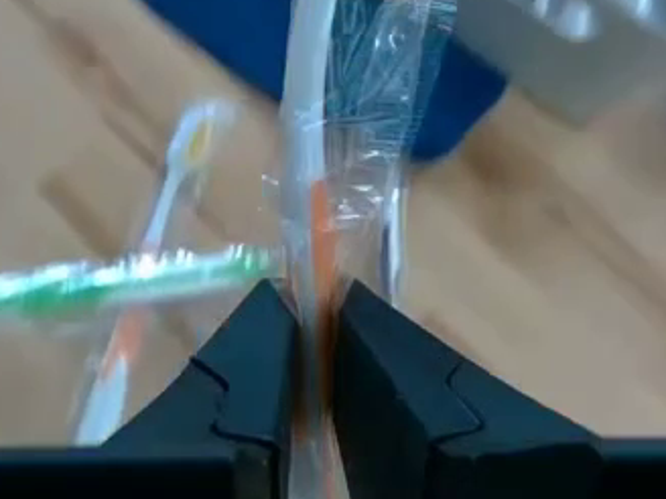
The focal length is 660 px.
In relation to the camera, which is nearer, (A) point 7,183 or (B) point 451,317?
(A) point 7,183

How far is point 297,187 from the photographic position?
4.10 inches

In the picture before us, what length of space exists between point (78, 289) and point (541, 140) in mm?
236

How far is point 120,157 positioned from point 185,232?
0.150 ft

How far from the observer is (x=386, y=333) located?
3.34 inches

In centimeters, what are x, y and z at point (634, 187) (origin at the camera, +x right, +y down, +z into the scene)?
(15.0, -3.2, 34.8)

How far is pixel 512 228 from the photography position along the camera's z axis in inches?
12.69

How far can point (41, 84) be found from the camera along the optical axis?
0.936 feet

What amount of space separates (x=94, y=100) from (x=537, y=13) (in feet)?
0.673

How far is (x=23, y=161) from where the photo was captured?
0.272 metres

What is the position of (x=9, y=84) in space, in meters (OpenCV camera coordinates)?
(-0.147, -0.075, 0.281)

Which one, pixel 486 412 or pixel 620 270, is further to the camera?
pixel 620 270

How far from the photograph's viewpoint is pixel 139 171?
283 mm

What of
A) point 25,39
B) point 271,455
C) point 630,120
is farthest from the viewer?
point 630,120

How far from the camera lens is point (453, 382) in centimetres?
7.3

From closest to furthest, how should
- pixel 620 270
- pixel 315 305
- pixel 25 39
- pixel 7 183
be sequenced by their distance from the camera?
1. pixel 315 305
2. pixel 7 183
3. pixel 25 39
4. pixel 620 270

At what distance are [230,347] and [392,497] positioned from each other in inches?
0.95

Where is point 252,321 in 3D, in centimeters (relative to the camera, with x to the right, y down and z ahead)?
(-1.1, 0.9, 8.7)

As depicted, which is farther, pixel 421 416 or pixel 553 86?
pixel 553 86

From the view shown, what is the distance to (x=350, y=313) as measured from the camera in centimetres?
9.2

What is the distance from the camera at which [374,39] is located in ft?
0.334

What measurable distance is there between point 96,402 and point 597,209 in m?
0.249

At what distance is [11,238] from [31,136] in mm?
48
